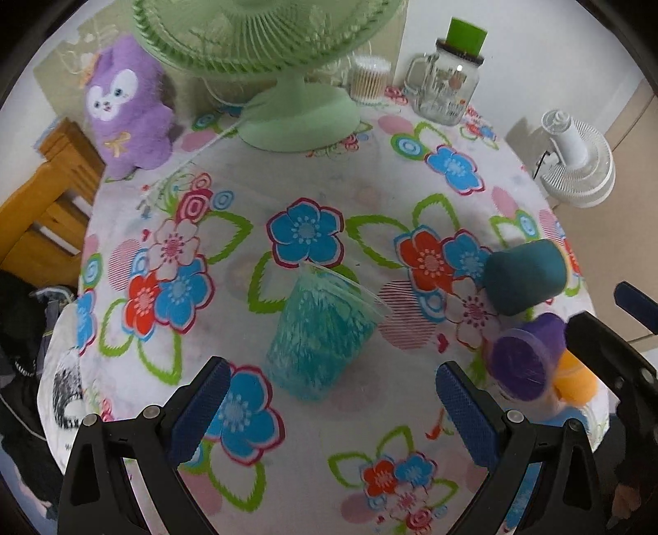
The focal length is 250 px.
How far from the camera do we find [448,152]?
293 millimetres

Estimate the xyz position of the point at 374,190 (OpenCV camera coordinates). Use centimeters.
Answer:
(4.7, -10.6, 26.2)

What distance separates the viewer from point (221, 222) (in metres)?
0.243

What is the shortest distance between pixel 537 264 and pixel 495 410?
0.636ft

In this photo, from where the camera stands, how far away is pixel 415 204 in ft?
0.847

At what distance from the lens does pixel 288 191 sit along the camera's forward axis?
25.7 cm

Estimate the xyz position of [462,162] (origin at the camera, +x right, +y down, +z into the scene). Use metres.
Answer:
(0.183, -0.174, 0.289)

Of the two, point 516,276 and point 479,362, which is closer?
point 516,276

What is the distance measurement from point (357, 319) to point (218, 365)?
8.5 centimetres

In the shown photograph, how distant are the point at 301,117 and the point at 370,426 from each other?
0.355m

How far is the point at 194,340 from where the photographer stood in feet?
0.671

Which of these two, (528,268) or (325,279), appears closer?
(325,279)

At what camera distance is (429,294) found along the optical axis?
22.5cm

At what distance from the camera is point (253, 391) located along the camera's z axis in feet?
0.636

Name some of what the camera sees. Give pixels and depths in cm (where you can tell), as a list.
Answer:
- teal clear plastic cup (321, 333)
- flowered tablecloth (370, 198): 25.8 cm
- wooden chair (37, 206)
- purple plush toy (128, 107)

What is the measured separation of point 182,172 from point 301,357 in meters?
0.288

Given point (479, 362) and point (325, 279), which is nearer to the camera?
point (325, 279)

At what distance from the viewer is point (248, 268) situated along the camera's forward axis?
0.228 meters
